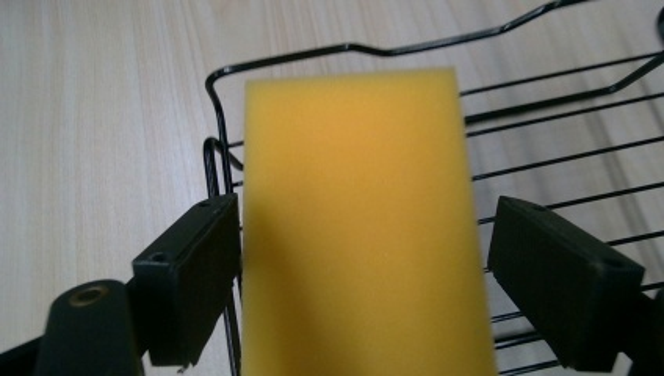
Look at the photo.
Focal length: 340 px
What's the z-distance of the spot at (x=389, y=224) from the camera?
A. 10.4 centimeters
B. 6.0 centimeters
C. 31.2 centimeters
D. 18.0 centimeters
A
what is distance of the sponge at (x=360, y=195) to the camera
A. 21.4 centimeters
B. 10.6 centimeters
B
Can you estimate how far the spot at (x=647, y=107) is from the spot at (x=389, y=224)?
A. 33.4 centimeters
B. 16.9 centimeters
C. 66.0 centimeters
B
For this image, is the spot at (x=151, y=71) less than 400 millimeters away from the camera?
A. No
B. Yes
B
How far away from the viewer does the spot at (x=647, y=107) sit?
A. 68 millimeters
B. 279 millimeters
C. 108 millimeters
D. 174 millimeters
D
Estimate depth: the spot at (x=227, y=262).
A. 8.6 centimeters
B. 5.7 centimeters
A
